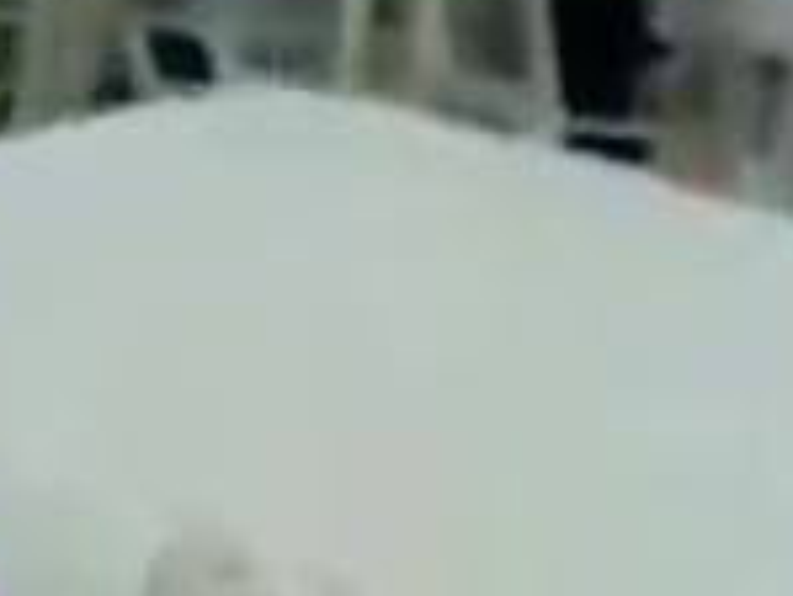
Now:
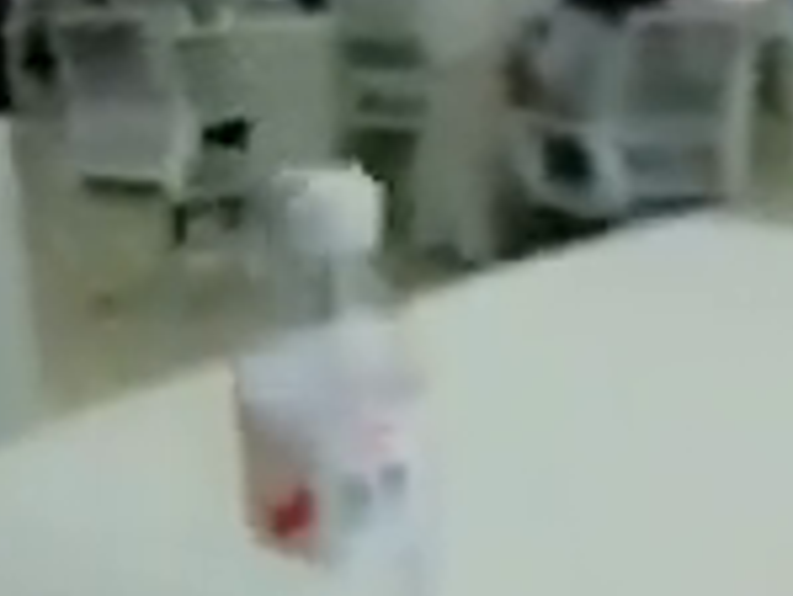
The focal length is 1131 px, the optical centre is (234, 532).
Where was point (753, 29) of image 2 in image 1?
out of view
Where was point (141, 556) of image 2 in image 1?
out of view
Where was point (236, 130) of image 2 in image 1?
out of view
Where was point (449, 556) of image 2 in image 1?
out of view
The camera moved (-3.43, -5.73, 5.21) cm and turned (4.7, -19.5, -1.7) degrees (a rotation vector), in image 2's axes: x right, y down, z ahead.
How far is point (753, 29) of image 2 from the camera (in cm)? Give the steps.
Match in image 1: out of view, so can't triangulate
Depth ≈ 272.9 cm
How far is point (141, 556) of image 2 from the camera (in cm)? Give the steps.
Match in image 1: out of view, so can't triangulate
Depth ≈ 49.9 cm
